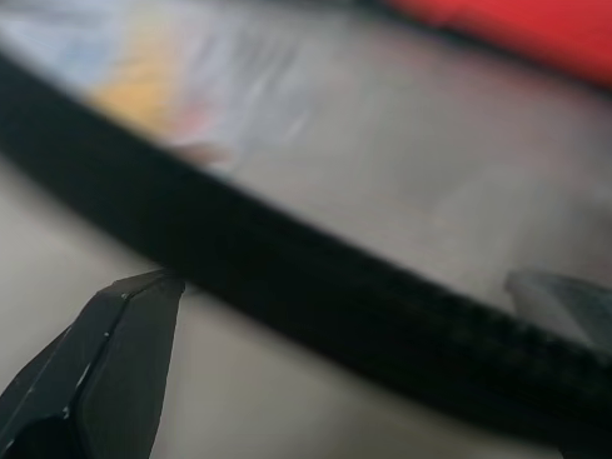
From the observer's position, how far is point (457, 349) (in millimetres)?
92

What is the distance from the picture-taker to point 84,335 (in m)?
0.066

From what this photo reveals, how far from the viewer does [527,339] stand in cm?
9.5

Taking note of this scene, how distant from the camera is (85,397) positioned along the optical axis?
2.43 inches

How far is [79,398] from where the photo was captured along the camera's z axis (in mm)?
61

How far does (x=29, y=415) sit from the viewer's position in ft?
0.188

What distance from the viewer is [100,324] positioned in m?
0.067

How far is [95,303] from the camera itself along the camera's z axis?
0.071 m

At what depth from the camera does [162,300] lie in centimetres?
8.6
